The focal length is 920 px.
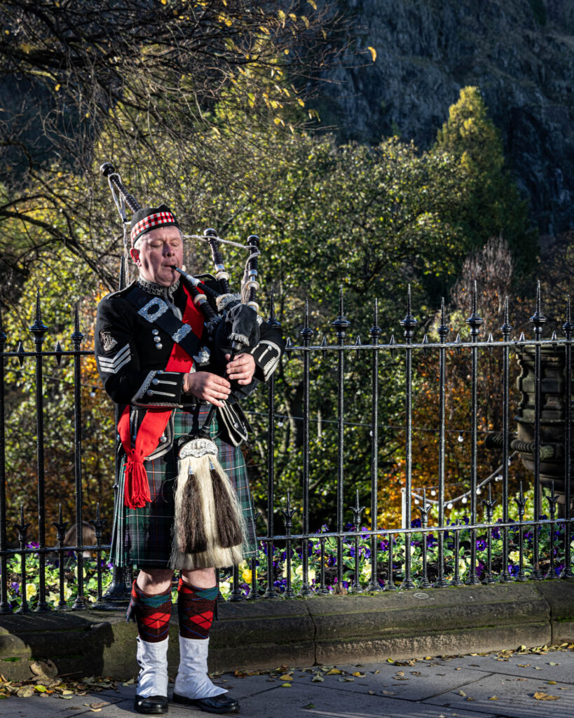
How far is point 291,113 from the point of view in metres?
11.6

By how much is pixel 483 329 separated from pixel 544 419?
48.2 ft

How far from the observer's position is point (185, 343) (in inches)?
148

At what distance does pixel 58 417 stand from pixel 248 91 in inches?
538

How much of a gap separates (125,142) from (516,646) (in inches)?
266

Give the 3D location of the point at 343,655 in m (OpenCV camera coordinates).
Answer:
(0.28, 1.44, 4.46)

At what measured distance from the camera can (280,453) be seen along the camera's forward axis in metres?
19.7

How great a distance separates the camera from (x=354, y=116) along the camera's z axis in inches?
2692

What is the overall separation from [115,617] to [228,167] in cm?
614

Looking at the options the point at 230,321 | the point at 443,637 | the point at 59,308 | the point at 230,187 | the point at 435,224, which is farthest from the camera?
the point at 435,224

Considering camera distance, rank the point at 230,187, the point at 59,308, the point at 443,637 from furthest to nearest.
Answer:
the point at 59,308 > the point at 230,187 > the point at 443,637

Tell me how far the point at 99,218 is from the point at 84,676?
6827mm

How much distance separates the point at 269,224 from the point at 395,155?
748cm

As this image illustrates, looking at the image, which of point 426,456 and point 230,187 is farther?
point 426,456

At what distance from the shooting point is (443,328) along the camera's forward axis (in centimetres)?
482

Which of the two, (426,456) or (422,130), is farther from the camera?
(422,130)

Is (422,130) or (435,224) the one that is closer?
(435,224)

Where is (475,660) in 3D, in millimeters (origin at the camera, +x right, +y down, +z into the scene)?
(929, 1483, 4523)

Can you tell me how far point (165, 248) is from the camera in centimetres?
375

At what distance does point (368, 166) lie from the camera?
25469mm

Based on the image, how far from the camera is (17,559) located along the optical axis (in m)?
6.24

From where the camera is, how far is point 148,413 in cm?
369

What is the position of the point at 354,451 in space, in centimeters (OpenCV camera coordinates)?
(145, 200, 1980)
